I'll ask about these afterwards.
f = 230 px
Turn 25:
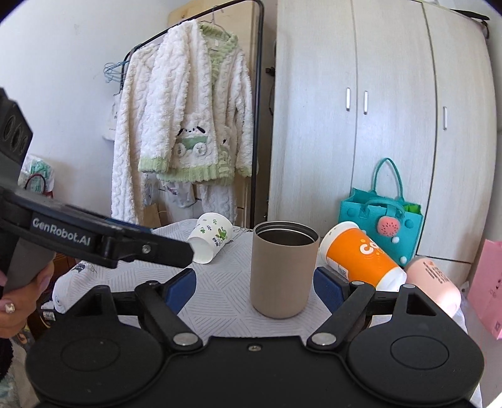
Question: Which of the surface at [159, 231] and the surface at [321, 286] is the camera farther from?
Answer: surface at [159, 231]

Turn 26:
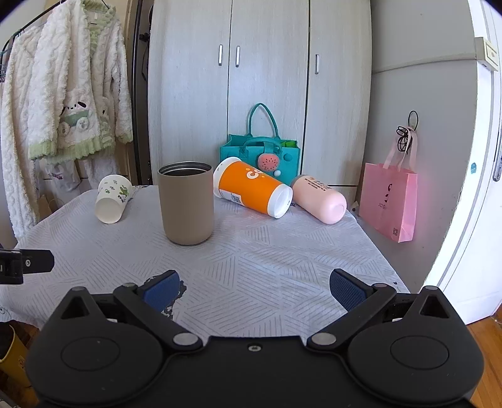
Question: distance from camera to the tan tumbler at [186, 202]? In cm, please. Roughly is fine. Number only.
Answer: 28

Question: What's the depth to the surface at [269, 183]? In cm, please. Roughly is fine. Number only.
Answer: 38

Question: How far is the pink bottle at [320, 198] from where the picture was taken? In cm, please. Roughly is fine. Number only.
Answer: 38

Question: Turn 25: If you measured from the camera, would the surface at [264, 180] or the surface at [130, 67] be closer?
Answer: surface at [130, 67]

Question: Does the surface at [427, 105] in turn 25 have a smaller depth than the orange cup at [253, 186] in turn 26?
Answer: No

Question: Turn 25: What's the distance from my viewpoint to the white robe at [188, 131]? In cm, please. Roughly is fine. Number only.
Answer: 72

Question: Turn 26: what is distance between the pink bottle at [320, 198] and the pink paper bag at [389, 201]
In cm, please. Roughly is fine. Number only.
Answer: 58

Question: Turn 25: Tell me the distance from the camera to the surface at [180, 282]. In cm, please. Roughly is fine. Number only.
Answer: 11

